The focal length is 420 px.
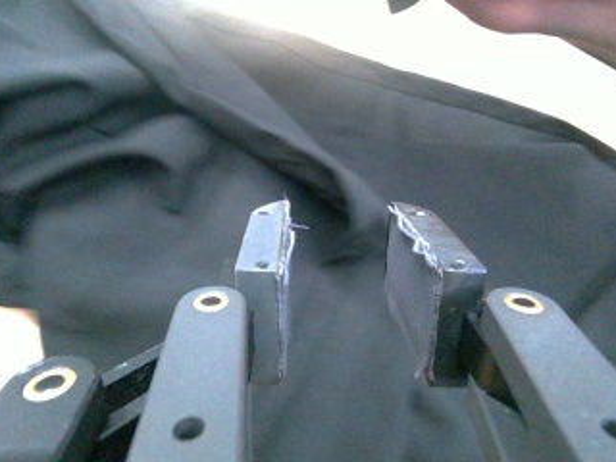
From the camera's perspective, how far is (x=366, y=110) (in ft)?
0.921

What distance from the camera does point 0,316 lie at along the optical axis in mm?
169

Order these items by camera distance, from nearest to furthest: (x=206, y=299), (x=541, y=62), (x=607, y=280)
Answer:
1. (x=206, y=299)
2. (x=607, y=280)
3. (x=541, y=62)

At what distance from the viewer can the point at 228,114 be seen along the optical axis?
0.774ft

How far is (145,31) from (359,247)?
182 mm

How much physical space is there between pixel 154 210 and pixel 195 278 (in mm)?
44

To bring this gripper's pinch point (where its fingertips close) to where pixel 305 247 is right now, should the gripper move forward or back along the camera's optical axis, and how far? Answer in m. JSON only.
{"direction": "forward", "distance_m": 0.111}

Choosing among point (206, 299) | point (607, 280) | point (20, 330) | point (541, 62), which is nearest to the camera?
point (206, 299)

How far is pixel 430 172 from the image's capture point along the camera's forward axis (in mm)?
269

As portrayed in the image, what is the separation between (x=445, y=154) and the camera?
274mm

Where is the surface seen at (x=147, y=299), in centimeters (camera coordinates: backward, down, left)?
(-18.7, 3.1, 7.3)

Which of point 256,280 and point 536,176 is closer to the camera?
point 256,280

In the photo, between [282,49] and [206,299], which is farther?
[282,49]

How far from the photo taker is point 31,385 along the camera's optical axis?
5.5 cm

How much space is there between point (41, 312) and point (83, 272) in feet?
0.078

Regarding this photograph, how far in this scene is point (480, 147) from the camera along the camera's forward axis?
0.278 m

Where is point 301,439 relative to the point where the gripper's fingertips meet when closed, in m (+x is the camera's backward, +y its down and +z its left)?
(-0.063, 0.085, 0.010)

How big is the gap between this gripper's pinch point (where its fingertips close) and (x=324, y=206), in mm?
124

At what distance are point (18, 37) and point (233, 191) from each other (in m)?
0.153

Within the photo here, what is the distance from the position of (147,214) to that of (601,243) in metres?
0.263

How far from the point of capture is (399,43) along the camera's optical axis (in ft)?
1.048

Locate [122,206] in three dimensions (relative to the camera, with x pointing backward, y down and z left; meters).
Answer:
(-0.209, -0.012, 0.094)

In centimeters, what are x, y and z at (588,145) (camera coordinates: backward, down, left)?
(-29.0, -5.9, -19.3)

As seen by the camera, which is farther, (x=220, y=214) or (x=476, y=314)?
(x=220, y=214)

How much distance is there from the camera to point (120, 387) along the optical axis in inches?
2.55

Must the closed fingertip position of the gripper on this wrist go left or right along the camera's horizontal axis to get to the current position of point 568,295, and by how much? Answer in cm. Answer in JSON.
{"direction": "right", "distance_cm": 14.0}

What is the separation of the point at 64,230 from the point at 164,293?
58 millimetres
